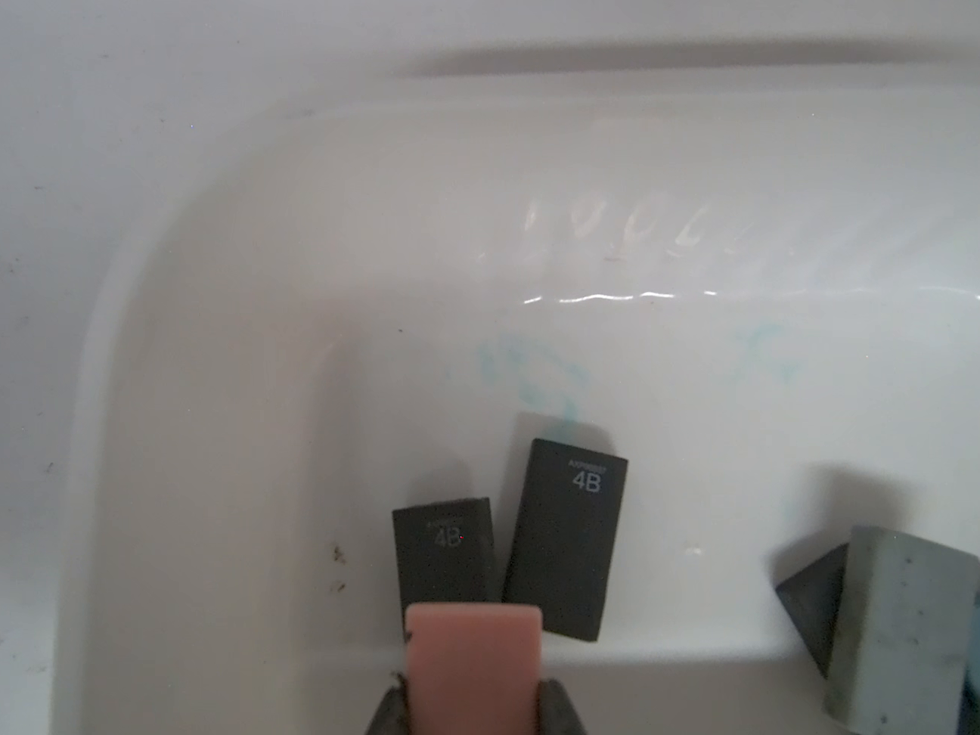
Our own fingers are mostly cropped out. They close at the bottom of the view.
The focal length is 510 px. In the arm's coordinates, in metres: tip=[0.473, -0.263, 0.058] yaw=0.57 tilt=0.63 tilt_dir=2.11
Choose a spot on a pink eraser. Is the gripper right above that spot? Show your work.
Pink eraser: pixel (474, 657)
Where the gripper would land: (467, 705)
Offset right in the picture ≈ 0.001 m
Offset up in the picture ≈ 0.010 m
Picture right, in the arm's axes = (cos(yaw), sin(yaw)) = (cos(0.57), sin(0.57)) = (0.842, 0.540)
Picture up, in the arm's axes = (-sin(yaw), cos(yaw)) = (-0.540, 0.842)
Move = offset right × picture right + offset up × picture up = 0.001 × (0.842, 0.540) + 0.010 × (-0.540, 0.842) = (-0.005, 0.009) m
New position = tip + move = (0.473, -0.263) + (-0.005, 0.009) = (0.468, -0.254) m
Length of the move = √((-0.005)² + 0.009²) = 0.010 m
Lined up (within 0.02 m)? 0.010 < 0.02, so yes
